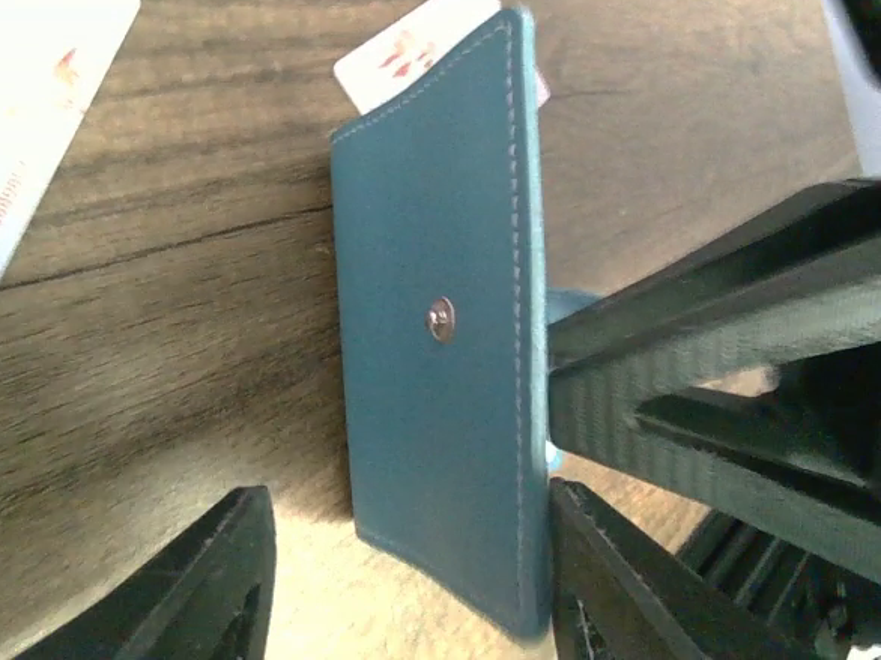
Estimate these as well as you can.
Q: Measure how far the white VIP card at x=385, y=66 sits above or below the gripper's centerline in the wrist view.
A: up 6.2 centimeters
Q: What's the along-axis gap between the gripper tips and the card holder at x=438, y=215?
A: 4.1 centimeters
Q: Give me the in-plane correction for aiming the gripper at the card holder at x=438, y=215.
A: right 0.6 centimeters, up 3.8 centimeters
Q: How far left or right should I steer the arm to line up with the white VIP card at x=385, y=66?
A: left 0.7 centimeters
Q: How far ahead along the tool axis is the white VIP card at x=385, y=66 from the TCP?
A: 12.6 centimeters
